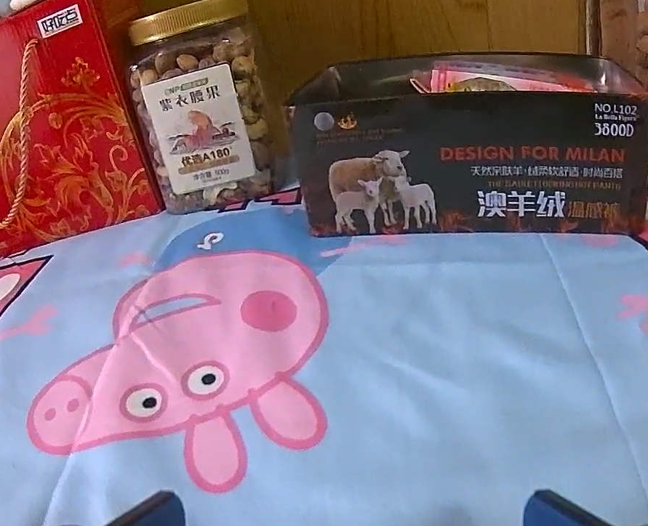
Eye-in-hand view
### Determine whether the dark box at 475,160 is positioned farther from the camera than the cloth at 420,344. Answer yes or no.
Yes

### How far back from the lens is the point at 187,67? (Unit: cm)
35.1

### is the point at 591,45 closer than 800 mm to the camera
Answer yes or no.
Yes

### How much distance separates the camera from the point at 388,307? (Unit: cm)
26.2

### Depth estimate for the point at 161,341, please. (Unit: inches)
10.8

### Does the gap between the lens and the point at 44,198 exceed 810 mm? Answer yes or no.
No

